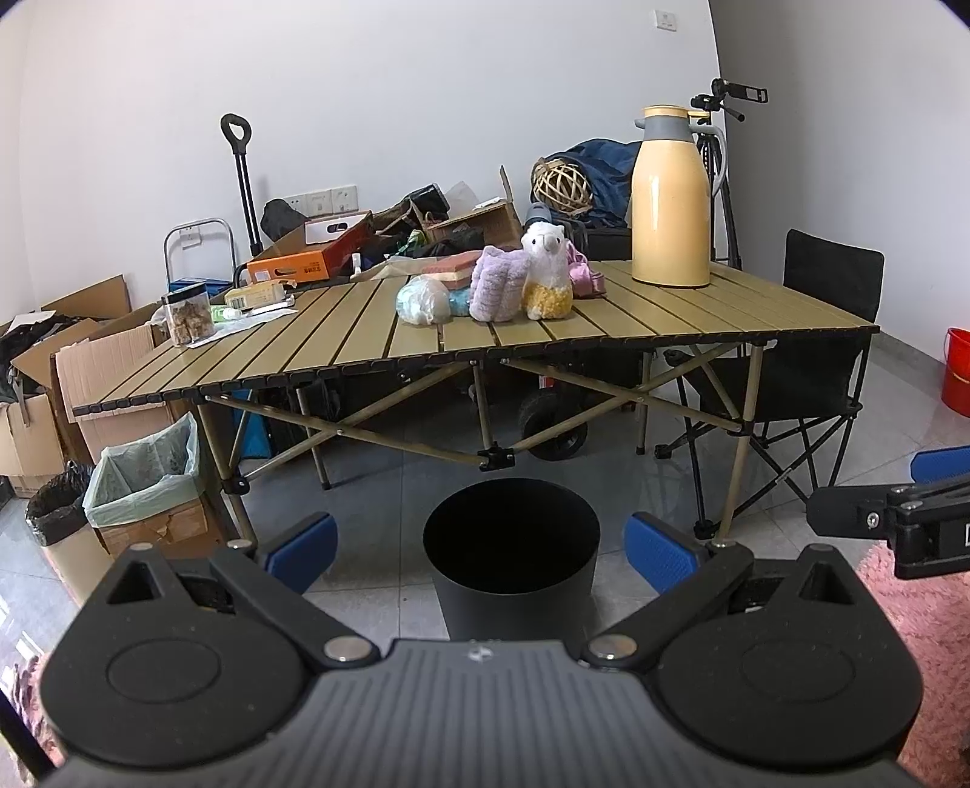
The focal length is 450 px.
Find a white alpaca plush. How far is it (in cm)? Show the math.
Position in the image: (547, 296)
Endpoints: (546, 223), (547, 319)
Size in the image = √((547 − 546)² + (319 − 223)²) = 96 px
Physical size ≈ 11.5 cm
Distance from the camera = focal length × physical size / size in the image = 450 × 11.5 / 96 = 53.9 cm
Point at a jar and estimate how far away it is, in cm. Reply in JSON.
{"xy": [187, 307], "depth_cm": 63.2}
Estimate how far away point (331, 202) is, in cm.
135.8
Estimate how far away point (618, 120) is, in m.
1.330
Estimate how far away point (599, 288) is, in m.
0.631
